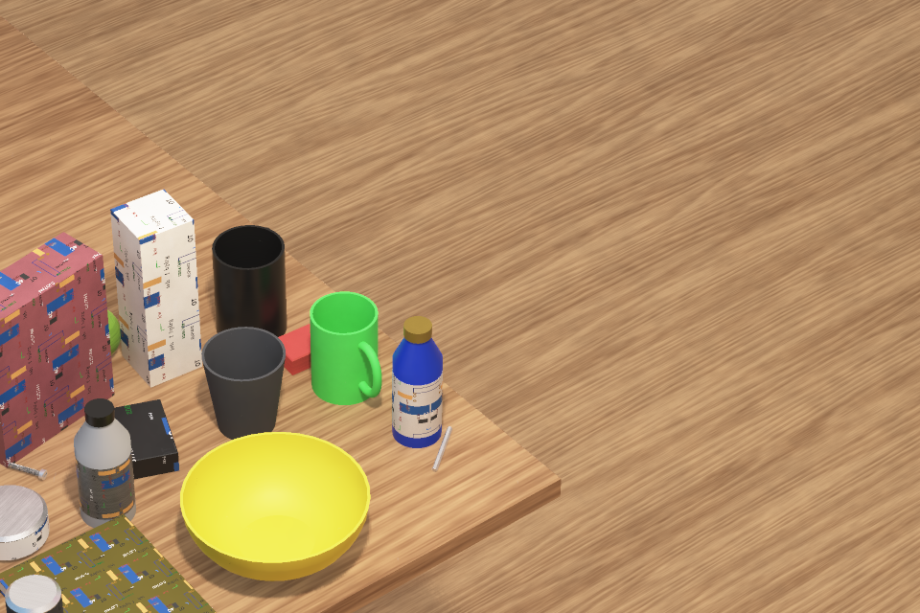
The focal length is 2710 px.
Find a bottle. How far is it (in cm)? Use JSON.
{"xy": [103, 465], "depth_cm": 277.1}
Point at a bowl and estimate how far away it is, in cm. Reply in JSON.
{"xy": [275, 505], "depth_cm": 285.2}
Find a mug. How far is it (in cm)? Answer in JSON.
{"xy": [249, 280], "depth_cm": 299.3}
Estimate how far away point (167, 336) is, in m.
2.97
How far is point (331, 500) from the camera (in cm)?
283.9
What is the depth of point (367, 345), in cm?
292.9
